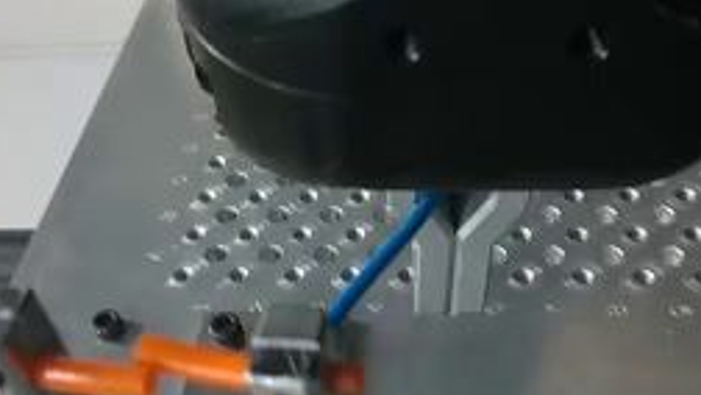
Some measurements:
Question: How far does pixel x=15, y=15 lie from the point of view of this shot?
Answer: 161.3 cm

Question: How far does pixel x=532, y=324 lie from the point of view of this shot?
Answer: 27.3 cm

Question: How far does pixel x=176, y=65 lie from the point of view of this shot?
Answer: 39.9 cm

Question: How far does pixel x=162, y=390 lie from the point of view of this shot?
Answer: 26.7 cm

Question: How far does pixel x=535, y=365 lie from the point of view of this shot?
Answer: 26.2 cm

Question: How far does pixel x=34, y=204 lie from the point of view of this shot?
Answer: 138.3 cm

